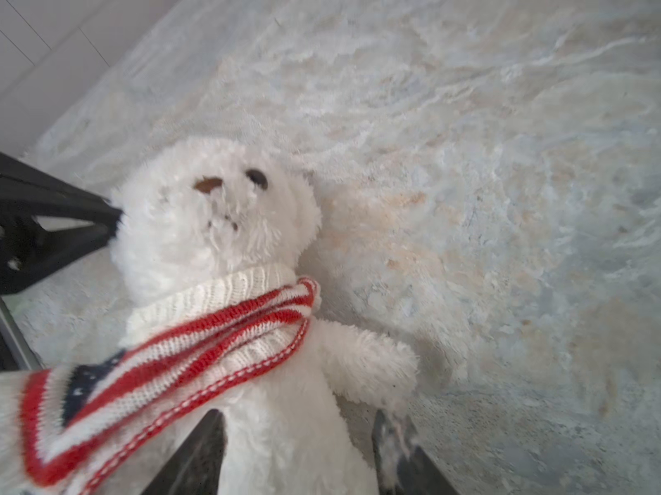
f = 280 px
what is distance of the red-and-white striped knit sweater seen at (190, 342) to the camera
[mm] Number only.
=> 118
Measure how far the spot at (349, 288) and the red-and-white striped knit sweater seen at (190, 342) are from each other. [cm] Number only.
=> 13.7
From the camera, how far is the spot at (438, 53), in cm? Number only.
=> 33.6
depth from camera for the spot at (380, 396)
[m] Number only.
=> 0.174
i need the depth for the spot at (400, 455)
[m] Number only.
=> 0.075
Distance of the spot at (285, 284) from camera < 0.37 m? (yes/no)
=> Yes
